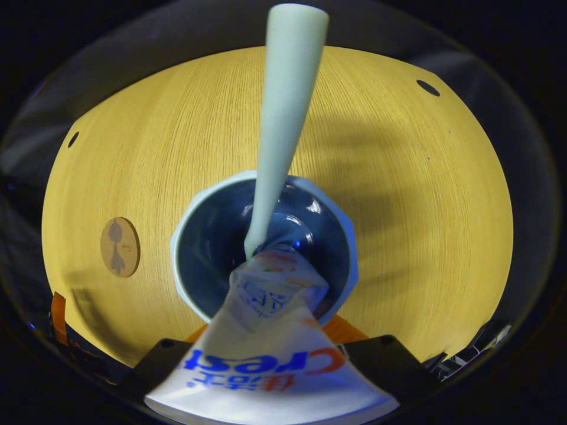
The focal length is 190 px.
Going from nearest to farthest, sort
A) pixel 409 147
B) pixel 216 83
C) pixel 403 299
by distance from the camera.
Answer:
1. pixel 403 299
2. pixel 409 147
3. pixel 216 83

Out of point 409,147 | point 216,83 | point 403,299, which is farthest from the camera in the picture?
point 216,83

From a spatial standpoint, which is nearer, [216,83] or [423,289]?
[423,289]

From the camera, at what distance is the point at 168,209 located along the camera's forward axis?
16.9 cm

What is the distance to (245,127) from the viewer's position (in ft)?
0.603

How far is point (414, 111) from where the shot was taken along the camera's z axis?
0.620ft

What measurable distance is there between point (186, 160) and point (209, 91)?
0.417 ft

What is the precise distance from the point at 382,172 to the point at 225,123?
0.179 meters

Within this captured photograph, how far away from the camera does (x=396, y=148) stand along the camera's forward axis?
17.8cm

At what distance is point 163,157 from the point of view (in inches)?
7.06

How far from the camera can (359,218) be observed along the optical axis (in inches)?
6.55

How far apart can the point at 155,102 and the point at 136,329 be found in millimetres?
374

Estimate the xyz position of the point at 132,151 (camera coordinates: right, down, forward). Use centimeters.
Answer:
(-20.1, -9.6, 18.3)

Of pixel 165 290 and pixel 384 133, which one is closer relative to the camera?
pixel 165 290

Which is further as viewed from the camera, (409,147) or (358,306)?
(409,147)

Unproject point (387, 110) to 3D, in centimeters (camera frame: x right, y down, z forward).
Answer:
(13.8, -15.1, 18.8)

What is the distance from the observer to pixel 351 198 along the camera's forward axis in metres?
0.170

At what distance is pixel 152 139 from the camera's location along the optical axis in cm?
18.5

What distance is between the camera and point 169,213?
168 mm

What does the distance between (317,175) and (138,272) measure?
225mm

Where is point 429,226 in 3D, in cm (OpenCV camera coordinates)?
(16.0, 1.6, 16.3)

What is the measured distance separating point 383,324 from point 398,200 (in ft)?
0.487

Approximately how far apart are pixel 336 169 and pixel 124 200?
0.799 feet
